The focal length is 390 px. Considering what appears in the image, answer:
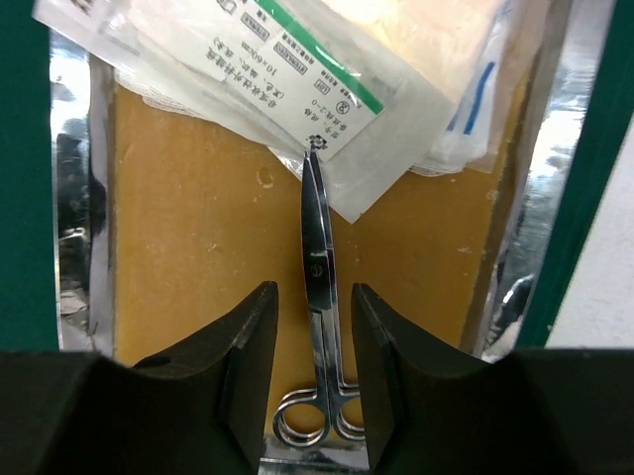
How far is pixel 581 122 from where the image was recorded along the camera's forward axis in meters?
0.140

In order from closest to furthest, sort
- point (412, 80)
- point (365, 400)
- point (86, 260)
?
point (365, 400), point (412, 80), point (86, 260)

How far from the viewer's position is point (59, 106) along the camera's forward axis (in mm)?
134

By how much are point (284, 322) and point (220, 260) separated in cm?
3.8

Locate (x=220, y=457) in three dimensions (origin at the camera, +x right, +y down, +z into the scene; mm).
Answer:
(-17, 41, 71)

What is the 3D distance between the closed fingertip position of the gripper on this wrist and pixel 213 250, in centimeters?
4.1

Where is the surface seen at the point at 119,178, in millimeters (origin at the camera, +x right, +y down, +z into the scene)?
(-76, -22, 150)

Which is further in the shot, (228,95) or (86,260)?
(86,260)

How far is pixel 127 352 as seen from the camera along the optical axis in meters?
0.168

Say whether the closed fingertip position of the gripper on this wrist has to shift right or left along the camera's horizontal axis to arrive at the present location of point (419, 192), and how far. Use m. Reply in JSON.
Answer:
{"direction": "right", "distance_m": 0.044}

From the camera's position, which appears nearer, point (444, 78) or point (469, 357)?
point (469, 357)

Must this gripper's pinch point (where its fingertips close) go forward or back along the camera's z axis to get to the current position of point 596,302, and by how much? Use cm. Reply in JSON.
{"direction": "forward", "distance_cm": 2.3}

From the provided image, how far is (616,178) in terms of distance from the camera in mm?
157

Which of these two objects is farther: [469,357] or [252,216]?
[252,216]

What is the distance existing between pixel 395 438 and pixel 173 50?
12.3 cm

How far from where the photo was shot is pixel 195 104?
133 millimetres

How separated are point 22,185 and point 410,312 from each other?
167 mm

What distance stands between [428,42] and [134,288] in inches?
5.67

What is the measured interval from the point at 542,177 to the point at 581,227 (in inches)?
1.39

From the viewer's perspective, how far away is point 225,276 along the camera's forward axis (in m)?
0.162

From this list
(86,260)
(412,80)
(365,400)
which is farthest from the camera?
(86,260)

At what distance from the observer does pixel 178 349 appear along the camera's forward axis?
8.3 centimetres

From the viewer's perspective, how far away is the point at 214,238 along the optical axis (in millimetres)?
157

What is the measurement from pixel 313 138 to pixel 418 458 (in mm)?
104

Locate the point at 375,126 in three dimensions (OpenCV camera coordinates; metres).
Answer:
(0.021, -0.038, 0.133)

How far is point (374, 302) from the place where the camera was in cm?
11.6

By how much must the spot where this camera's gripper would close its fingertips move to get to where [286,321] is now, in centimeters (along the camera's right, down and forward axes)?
(-0.9, 1.8, 1.8)
